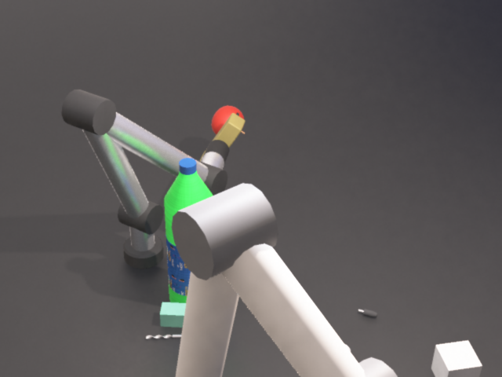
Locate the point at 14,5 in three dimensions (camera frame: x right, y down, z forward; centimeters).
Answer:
(-76.8, -59.2, 275.1)

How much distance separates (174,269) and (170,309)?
7.6 centimetres

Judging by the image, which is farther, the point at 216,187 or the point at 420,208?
the point at 420,208

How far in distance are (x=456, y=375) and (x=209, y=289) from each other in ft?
2.223

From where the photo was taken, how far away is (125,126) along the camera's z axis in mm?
1464

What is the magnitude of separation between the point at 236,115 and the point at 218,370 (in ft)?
2.741

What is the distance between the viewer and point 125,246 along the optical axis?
171.0 centimetres

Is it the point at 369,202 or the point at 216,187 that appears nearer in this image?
the point at 216,187

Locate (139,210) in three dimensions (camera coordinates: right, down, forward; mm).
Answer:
(-214, 41, 1625)

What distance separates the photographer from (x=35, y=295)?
64.52 inches

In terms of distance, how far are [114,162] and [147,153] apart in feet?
0.205

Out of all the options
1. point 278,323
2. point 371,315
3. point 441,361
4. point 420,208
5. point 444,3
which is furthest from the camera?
point 444,3

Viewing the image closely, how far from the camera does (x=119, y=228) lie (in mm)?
1812

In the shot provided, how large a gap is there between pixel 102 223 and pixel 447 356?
2.585ft

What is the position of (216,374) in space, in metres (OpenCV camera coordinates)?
(-0.043, 0.230, 1.048)

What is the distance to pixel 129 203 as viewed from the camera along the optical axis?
1603 mm

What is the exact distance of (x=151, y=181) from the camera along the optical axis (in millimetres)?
1959

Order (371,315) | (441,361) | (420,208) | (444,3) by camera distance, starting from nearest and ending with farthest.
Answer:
(441,361) → (371,315) → (420,208) → (444,3)

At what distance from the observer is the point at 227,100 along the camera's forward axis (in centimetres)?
227.1

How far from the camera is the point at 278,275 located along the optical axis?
2.894 ft

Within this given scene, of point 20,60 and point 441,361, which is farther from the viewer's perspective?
point 20,60

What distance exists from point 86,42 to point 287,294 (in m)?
1.823

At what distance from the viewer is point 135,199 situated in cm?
159.8
